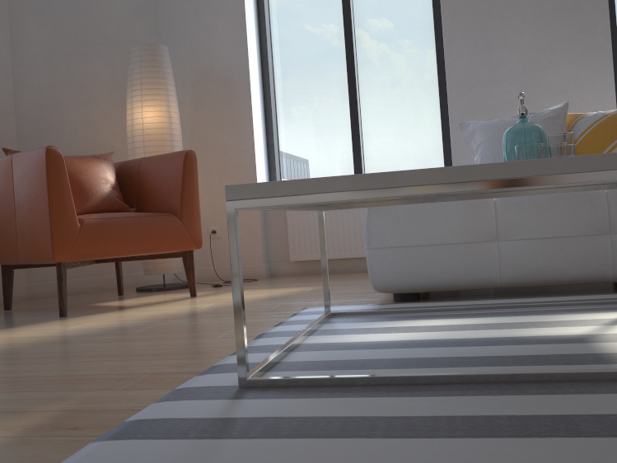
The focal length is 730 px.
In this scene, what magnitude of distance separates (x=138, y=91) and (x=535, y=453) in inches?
154

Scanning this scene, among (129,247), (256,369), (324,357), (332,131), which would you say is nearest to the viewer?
(256,369)

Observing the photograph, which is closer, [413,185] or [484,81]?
[413,185]

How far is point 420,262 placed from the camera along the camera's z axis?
292 centimetres

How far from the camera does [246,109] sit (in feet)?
16.2

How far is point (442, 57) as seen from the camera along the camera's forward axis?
16.5 ft

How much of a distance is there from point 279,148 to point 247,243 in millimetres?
835

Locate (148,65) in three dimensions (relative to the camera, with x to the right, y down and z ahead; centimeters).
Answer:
(-100, -104, 451)

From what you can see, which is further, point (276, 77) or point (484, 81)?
point (276, 77)

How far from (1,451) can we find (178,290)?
3.23m

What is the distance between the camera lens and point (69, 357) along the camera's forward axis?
2198 millimetres

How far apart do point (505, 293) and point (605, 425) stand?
78.7 inches

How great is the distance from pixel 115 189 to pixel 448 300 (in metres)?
1.92

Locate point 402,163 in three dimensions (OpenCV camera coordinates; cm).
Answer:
(67, -49, 522)

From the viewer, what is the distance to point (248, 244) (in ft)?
16.3

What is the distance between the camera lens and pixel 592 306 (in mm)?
2434

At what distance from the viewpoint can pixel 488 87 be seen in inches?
183

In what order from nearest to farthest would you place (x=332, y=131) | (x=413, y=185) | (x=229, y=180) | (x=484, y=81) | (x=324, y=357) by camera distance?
(x=413, y=185)
(x=324, y=357)
(x=484, y=81)
(x=229, y=180)
(x=332, y=131)

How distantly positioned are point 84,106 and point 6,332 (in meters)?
2.23

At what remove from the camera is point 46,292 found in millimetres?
4586

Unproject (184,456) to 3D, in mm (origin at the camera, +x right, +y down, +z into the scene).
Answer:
(-187, 340, 1108)

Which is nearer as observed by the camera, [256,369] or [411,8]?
[256,369]

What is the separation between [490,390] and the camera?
4.60 ft
